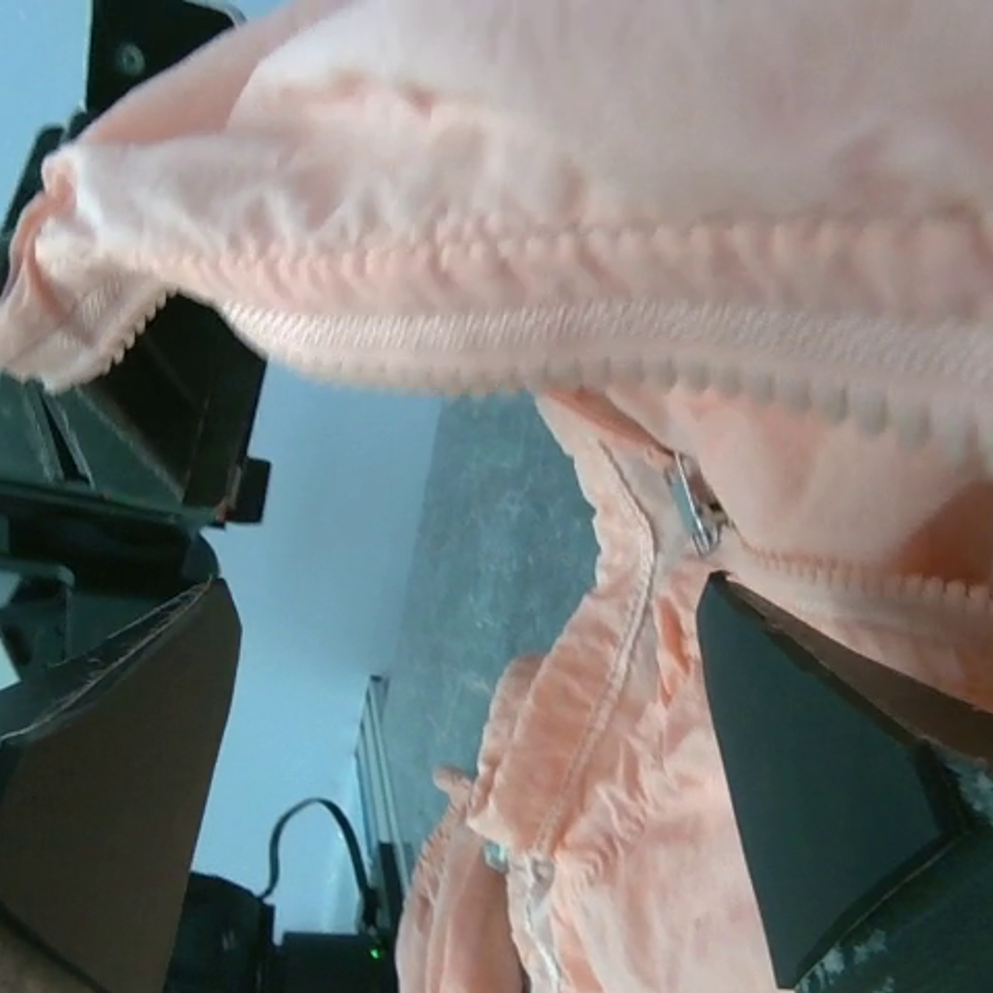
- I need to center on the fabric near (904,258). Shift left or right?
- Right, that's it.
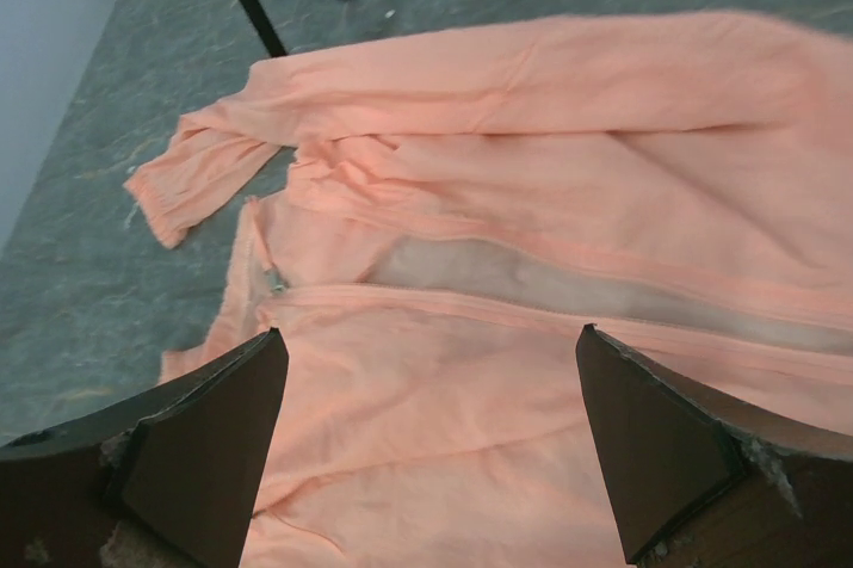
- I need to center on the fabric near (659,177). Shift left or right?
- Right, that's it.
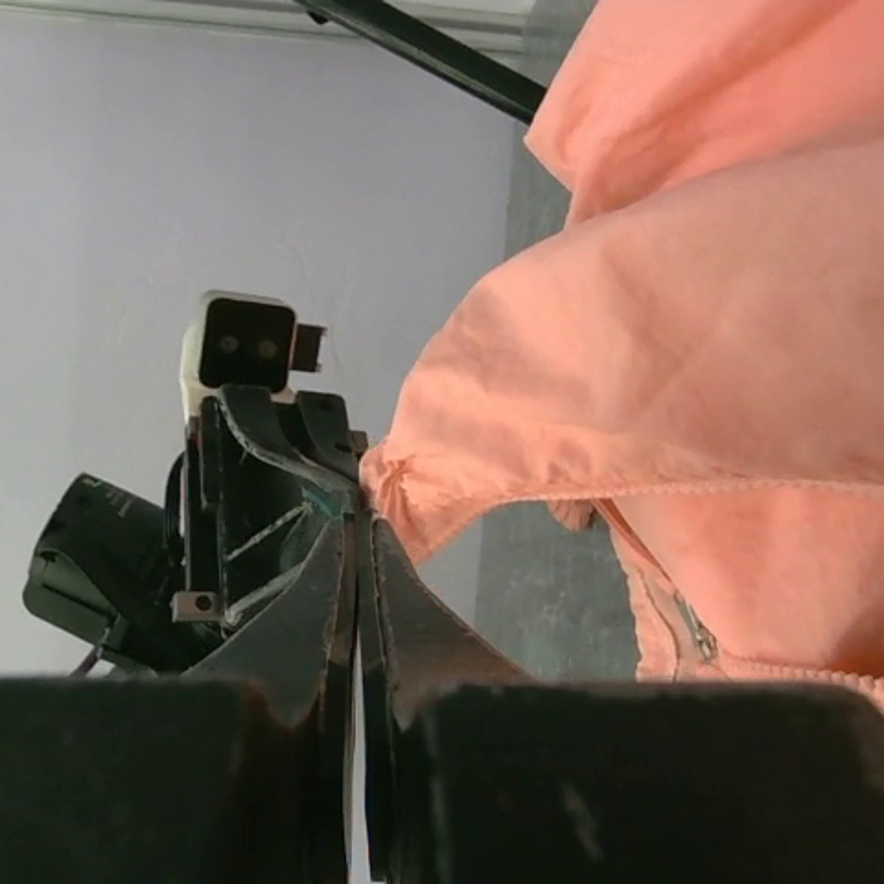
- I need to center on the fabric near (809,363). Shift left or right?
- Right, that's it.
